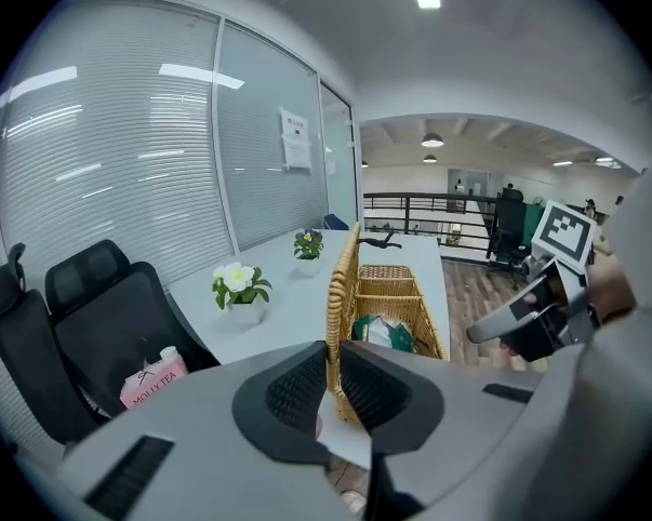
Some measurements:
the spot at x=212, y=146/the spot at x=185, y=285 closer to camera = spot at x=185, y=285
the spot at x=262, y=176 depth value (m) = 0.992
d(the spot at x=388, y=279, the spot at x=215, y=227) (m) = 0.885
